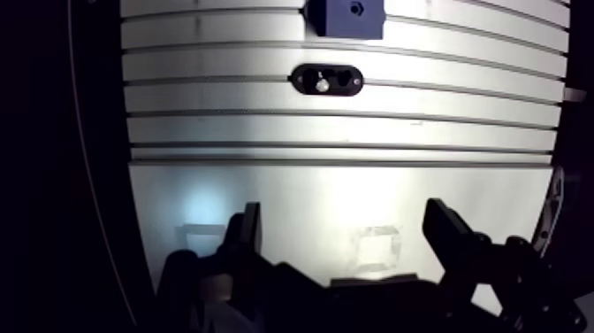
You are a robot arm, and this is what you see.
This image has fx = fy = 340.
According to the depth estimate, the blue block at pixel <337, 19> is 15.2 inches from the camera.
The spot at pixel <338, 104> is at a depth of 19.5 inches.
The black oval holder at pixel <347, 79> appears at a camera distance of 18.5 inches.
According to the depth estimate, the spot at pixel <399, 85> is 19.3 inches from the camera.
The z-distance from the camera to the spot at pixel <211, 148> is 20.3 inches.
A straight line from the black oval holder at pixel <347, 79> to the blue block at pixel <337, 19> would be 4.0 inches long.
